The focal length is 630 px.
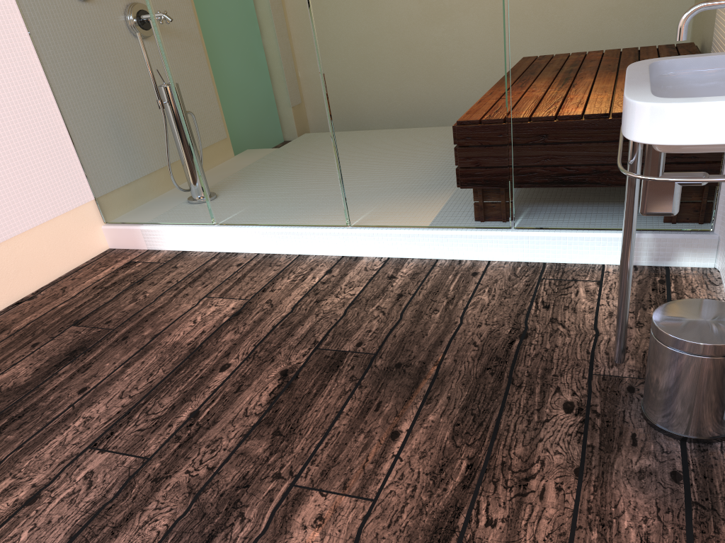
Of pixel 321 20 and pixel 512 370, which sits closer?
pixel 512 370

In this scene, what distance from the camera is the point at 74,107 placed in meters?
2.87

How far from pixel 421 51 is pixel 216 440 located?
1486 millimetres

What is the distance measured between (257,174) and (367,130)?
562 millimetres

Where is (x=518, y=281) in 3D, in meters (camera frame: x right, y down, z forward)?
(0.58, -0.06, 2.31)

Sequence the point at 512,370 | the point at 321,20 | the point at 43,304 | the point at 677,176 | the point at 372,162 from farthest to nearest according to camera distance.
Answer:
1. the point at 43,304
2. the point at 372,162
3. the point at 321,20
4. the point at 512,370
5. the point at 677,176

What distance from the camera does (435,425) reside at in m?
1.64

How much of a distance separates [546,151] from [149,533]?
5.73 feet

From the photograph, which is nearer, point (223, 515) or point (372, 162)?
point (223, 515)

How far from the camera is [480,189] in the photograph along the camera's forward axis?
2.39 m

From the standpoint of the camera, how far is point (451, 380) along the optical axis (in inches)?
71.3

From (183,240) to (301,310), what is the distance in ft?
3.28

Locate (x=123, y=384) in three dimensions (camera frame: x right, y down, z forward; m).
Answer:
(-0.77, 0.28, 2.02)

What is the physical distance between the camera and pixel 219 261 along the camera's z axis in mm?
2866

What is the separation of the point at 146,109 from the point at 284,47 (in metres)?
0.75

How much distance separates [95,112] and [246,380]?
1.65 meters

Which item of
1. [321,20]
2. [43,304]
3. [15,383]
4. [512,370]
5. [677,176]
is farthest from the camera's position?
[43,304]

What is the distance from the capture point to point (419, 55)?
222 centimetres

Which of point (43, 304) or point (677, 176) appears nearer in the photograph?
point (677, 176)

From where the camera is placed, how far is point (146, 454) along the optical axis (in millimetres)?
1688

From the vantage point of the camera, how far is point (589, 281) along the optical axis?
88.1 inches

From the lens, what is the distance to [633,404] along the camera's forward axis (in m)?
1.61

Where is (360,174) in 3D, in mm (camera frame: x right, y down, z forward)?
(-10, -495, 2534)
